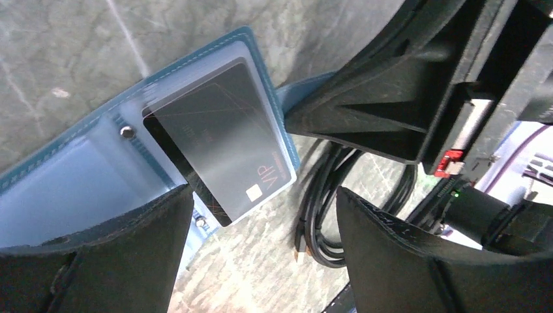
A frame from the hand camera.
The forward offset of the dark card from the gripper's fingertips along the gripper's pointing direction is 1.9 cm.
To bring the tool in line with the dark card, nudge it left.
